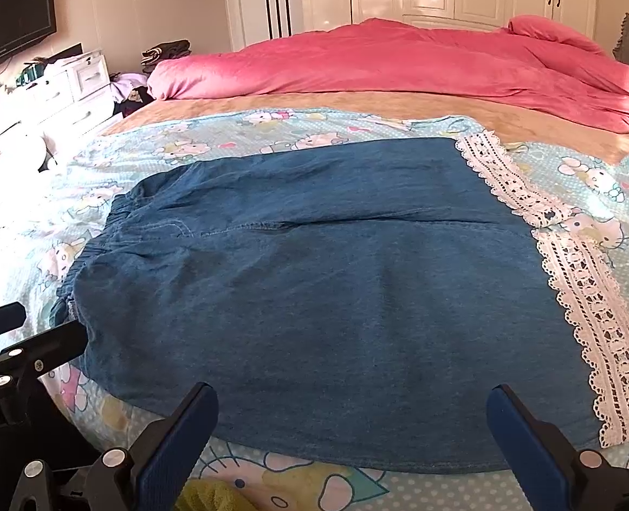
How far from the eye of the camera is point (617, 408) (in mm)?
121

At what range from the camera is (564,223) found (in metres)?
0.280

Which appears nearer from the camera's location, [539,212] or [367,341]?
[367,341]

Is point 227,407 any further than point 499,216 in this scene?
No

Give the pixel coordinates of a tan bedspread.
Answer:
(545, 124)

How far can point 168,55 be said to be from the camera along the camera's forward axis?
195.0 centimetres

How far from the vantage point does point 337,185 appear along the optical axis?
1.154 ft

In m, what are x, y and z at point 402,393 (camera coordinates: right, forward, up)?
(0.048, 0.169, -0.076)

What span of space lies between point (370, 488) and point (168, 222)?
0.307 m

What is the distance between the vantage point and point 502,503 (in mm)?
118

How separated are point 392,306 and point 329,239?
0.088 metres

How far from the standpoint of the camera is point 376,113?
1.882 feet

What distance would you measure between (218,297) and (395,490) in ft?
0.588

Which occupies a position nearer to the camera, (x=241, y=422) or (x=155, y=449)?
(x=155, y=449)

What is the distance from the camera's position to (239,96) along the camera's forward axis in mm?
815

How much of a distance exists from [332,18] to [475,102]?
7.430 feet

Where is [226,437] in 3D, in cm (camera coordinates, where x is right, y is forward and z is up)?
(-5.4, 16.7, -10.2)

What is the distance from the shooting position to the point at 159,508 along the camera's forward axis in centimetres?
5.8
